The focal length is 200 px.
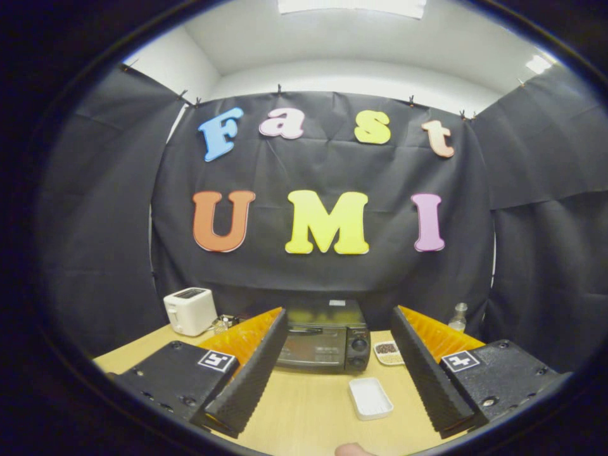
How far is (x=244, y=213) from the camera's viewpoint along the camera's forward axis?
0.850 meters

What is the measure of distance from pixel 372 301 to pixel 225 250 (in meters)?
0.676

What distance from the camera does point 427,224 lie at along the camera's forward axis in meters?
0.774

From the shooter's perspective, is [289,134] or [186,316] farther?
[289,134]

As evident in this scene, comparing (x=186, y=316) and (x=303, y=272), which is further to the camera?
(x=303, y=272)

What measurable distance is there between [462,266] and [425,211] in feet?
1.218

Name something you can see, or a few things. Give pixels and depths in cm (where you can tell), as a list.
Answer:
- wooden table (305, 411)
- shut toaster oven (325, 343): 42.3 cm
- bottle (458, 316): 43.6 cm
- white toaster (190, 310): 56.0 cm

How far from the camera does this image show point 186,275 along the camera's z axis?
81.4 cm

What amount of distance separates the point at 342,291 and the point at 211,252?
595 mm

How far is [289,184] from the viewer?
872mm

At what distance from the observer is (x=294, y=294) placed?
2.590ft

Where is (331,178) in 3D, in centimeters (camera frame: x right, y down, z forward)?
(11.6, -24.9, 87.0)

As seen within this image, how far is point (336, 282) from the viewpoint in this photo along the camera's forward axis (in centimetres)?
79.4

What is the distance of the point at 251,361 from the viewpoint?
75 mm

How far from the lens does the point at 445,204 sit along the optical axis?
0.782 metres

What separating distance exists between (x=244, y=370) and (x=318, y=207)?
80.8 cm

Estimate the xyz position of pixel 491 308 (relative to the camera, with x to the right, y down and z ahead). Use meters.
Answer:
(0.964, 0.504, 0.637)

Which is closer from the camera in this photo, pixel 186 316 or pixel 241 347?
pixel 241 347
